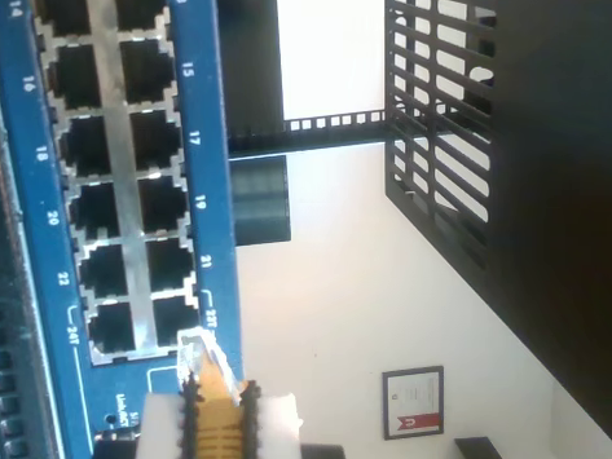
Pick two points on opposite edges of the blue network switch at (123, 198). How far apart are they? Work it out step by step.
True size ≈ 4.3 cm
Opposite edges: (24, 216), (228, 181)
Size in pixels = sqrt((228 - 24)^2 + (216 - 181)^2) = 207 px
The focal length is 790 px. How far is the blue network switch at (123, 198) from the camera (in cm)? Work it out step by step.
Depth = focal length * true size / size in pixels = 790 * 4.3 / 207 = 16.4 cm
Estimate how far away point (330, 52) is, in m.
2.39
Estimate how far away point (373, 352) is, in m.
3.01
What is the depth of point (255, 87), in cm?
233.5
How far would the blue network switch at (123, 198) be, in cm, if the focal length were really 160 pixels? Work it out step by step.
Depth = focal length * true size / size in pixels = 160 * 4.3 / 207 = 3.3 cm
